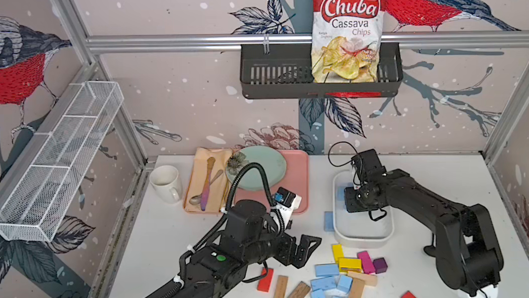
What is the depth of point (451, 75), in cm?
105.1
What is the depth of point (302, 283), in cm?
93.0
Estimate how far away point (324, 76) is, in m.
0.893
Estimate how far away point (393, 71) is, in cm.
94.1
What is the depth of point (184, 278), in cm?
55.8
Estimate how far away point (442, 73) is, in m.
1.050
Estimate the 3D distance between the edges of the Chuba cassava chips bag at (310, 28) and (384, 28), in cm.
17.4
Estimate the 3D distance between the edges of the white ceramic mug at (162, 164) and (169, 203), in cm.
11.7
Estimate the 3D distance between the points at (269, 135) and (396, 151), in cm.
44.7
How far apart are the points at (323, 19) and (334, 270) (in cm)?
61.8
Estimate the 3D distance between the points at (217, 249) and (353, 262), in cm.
43.1
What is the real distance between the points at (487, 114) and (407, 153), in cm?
27.3
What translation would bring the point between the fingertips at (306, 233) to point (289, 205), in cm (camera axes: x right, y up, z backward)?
-3.5, 6.7, 9.4
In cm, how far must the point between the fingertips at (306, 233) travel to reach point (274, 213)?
14.3
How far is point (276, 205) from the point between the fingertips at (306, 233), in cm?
15.1
